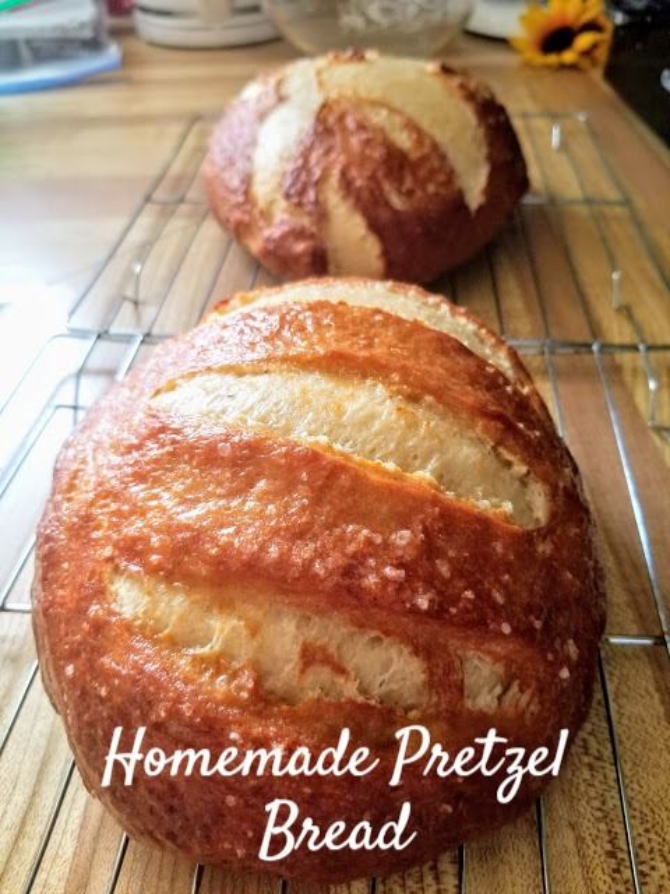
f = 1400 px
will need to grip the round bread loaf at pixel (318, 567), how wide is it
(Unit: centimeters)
19.0 centimeters.

